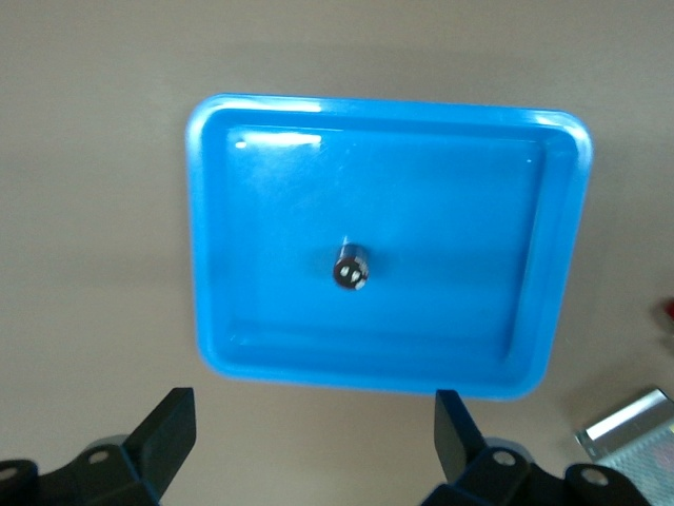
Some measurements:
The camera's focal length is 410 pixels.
**Question:** How far is pixel (85, 167) from me, looking through this camera? (Unit: centimetres)
**Answer:** 37.8

**Question:** How far is pixel (642, 196) from me, looking through this camera? (Unit: centimetres)
**Answer:** 36.2

**Question:** How far is pixel (43, 443) from me, looking through this camera? (Unit: centimetres)
**Answer:** 46.9

